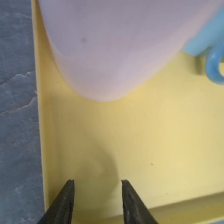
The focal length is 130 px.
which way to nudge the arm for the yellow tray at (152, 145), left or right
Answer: right
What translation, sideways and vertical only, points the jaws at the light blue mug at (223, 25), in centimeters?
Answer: right 9.1 cm and up 10.1 cm
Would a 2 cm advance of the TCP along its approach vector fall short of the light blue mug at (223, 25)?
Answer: yep
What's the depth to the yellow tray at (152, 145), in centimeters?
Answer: 11.1 cm
